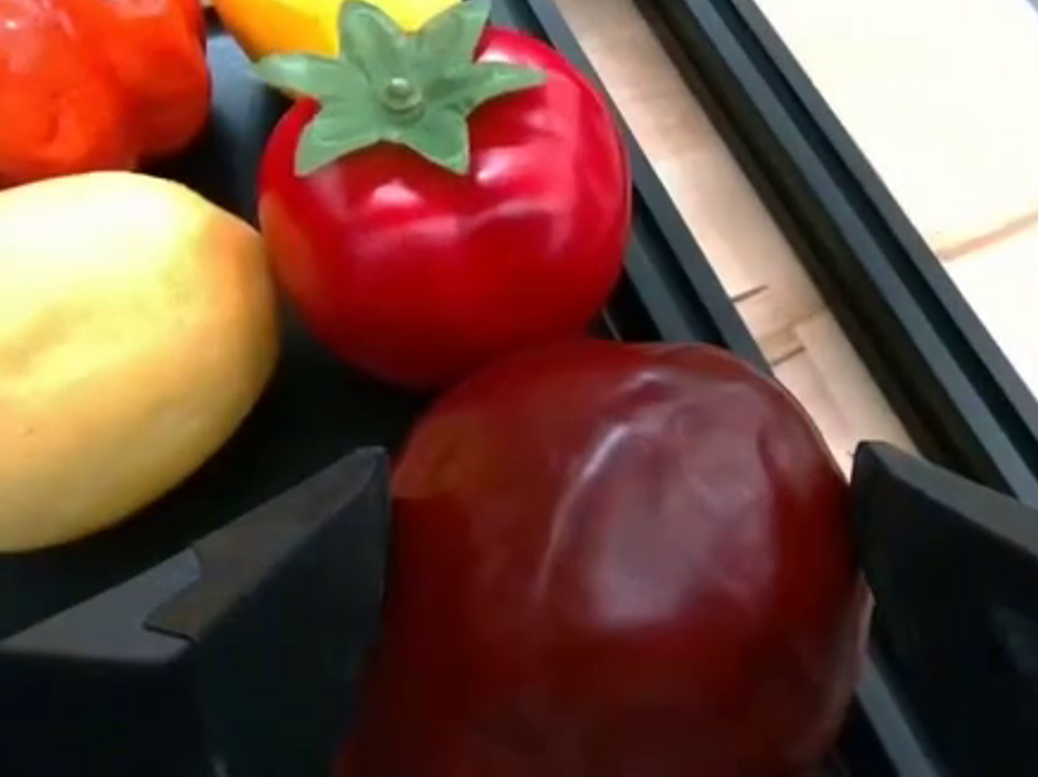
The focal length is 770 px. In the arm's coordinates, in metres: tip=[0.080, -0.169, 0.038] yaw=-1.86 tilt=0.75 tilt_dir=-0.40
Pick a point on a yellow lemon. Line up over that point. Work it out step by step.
Yellow lemon: at (13, 362)
Going straight down, the gripper lands at: (634, 481)
Error right in the image: about -0.094 m
Error up in the image: about 0.019 m
Image right, in the arm's axes = (cos(yaw), sin(yaw)) = (cos(-1.86), sin(-1.86)) = (-0.285, -0.958)
Image up, in the arm's axes = (-sin(yaw), cos(yaw)) = (0.958, -0.285)
Move = error right * image right + error up * image up = -0.094 * (-0.285, -0.958) + 0.019 * (0.958, -0.285) = (0.045, 0.085) m
Target = tip + move = (0.080, -0.169) + (0.045, 0.085) = (0.125, -0.084) m
Distance to move = sqrt(0.045^2 + 0.085^2) = 0.096 m
Lined up already (within 0.02 m)? 0.096 >= 0.02, so no
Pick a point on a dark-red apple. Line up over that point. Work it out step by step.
Dark-red apple: at (604, 552)
Going straight down, the gripper lands at: (634, 481)
Error right in the image: about -0.007 m
Error up in the image: about -0.011 m
Image right, in the arm's axes = (cos(yaw), sin(yaw)) = (cos(-1.86), sin(-1.86)) = (-0.285, -0.958)
Image up, in the arm's axes = (-sin(yaw), cos(yaw)) = (0.958, -0.285)
Move = error right * image right + error up * image up = -0.007 * (-0.285, -0.958) + (-0.011) * (0.958, -0.285) = (-0.009, 0.010) m
Target = tip + move = (0.080, -0.169) + (-0.009, 0.010) = (0.071, -0.159) m
Distance to move = sqrt((-0.009)^2 + 0.010^2) = 0.013 m
Lined up already (within 0.02 m)? 0.013 < 0.02, so yes
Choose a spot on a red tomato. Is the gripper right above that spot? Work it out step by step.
Red tomato: at (440, 193)
Going straight down, the gripper lands at: (634, 481)
Error right in the image: about -0.030 m
Error up in the image: about 0.045 m
Image right, in the arm's axes = (cos(yaw), sin(yaw)) = (cos(-1.86), sin(-1.86)) = (-0.285, -0.958)
Image up, in the arm's axes = (-sin(yaw), cos(yaw)) = (0.958, -0.285)
Move = error right * image right + error up * image up = -0.030 * (-0.285, -0.958) + 0.045 * (0.958, -0.285) = (0.052, 0.016) m
Target = tip + move = (0.080, -0.169) + (0.052, 0.016) = (0.132, -0.153) m
Distance to move = sqrt(0.052^2 + 0.016^2) = 0.054 m
Lined up (within 0.02 m)? 0.054 >= 0.02, so no
